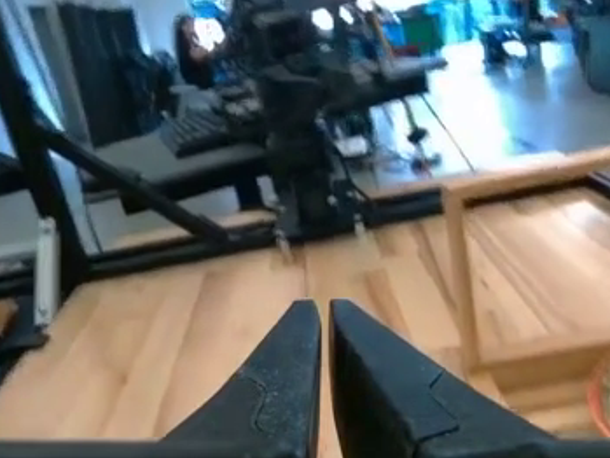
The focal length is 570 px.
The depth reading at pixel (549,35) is 4.85 meters.
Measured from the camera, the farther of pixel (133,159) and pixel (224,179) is pixel (133,159).
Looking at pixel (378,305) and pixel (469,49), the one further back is pixel (469,49).
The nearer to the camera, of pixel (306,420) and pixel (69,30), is pixel (306,420).
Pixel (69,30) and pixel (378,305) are 3.42 meters apart.
